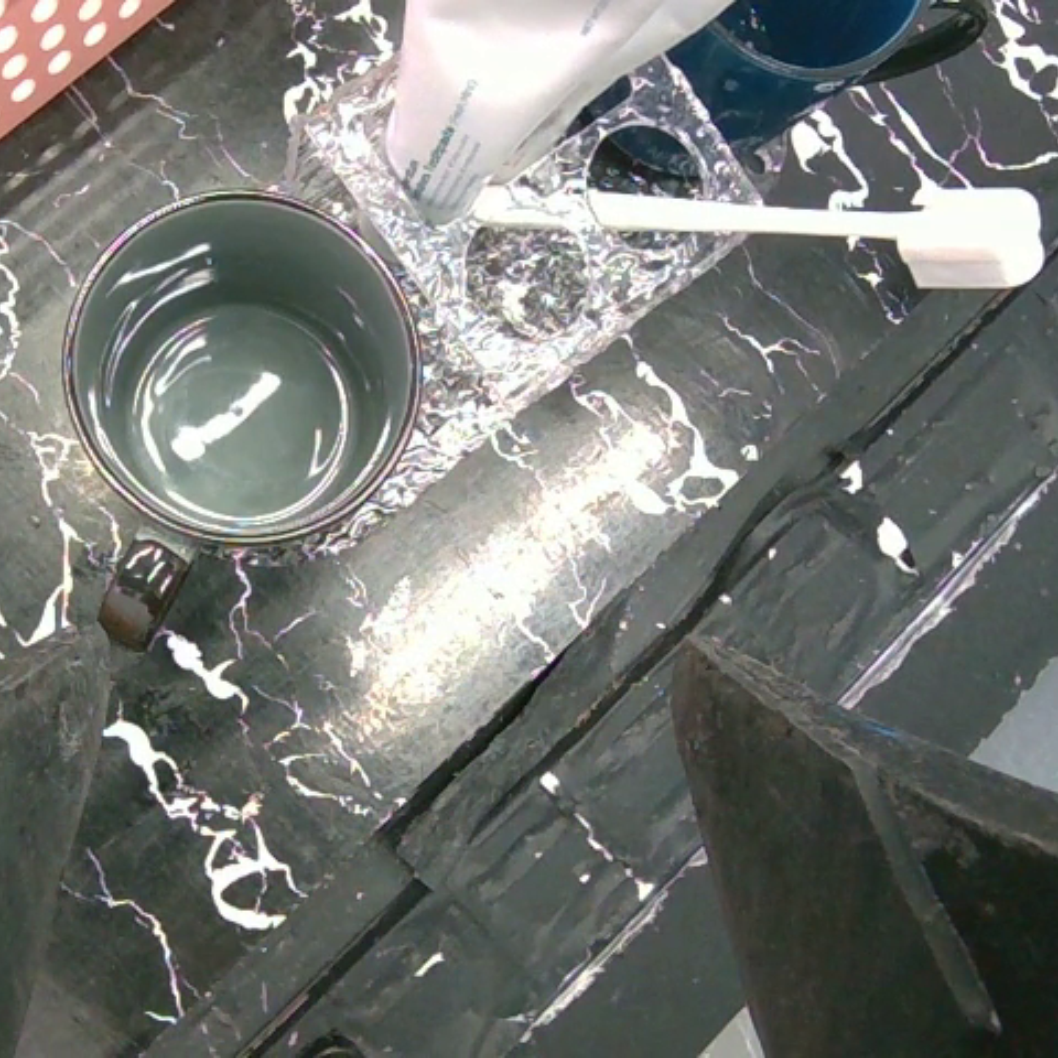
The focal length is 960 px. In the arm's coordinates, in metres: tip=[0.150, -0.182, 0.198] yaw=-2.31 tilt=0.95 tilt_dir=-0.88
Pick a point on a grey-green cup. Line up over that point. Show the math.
Grey-green cup: pixel (241, 347)
Where the gripper would land: (290, 621)
Gap right in the picture: about -0.018 m
Gap up in the picture: about 0.093 m
Picture right, in the arm's axes = (cos(yaw), sin(yaw)) = (cos(-2.31), sin(-2.31)) = (-0.674, -0.739)
Picture up, in the arm's axes = (-sin(yaw), cos(yaw)) = (0.739, -0.674)
Move = gap right * picture right + gap up * picture up = -0.018 * (-0.674, -0.739) + 0.093 * (0.739, -0.674) = (0.081, -0.049) m
Goal = tip + move = (0.150, -0.182) + (0.081, -0.049) = (0.231, -0.231) m
Distance to move = sqrt(0.081^2 + (-0.049)^2) = 0.095 m
Lined up already (within 0.02 m)? 0.095 >= 0.02, so no
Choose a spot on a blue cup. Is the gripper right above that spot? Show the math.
Blue cup: pixel (792, 76)
Where the gripper would land: (290, 621)
Gap right in the picture: about 0.136 m
Gap up in the picture: about 0.159 m
Picture right, in the arm's axes = (cos(yaw), sin(yaw)) = (cos(-2.31), sin(-2.31)) = (-0.674, -0.739)
Picture up, in the arm's axes = (-sin(yaw), cos(yaw)) = (0.739, -0.674)
Move = gap right * picture right + gap up * picture up = 0.136 * (-0.674, -0.739) + 0.159 * (0.739, -0.674) = (0.026, -0.208) m
Goal = tip + move = (0.150, -0.182) + (0.026, -0.208) = (0.176, -0.390) m
Distance to move = sqrt(0.026^2 + (-0.208)^2) = 0.210 m
Lined up (within 0.02 m)? 0.210 >= 0.02, so no
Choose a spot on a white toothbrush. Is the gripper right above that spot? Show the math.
White toothbrush: pixel (966, 236)
Where the gripper would land: (290, 621)
Gap right in the picture: about 0.144 m
Gap up in the picture: about 0.092 m
Picture right, in the arm's axes = (cos(yaw), sin(yaw)) = (cos(-2.31), sin(-2.31)) = (-0.674, -0.739)
Picture up, in the arm's axes = (-sin(yaw), cos(yaw)) = (0.739, -0.674)
Move = gap right * picture right + gap up * picture up = 0.144 * (-0.674, -0.739) + 0.092 * (0.739, -0.674) = (-0.029, -0.168) m
Goal = tip + move = (0.150, -0.182) + (-0.029, -0.168) = (0.121, -0.350) m
Distance to move = sqrt((-0.029)^2 + (-0.168)^2) = 0.170 m
Lined up (within 0.02 m)? 0.170 >= 0.02, so no
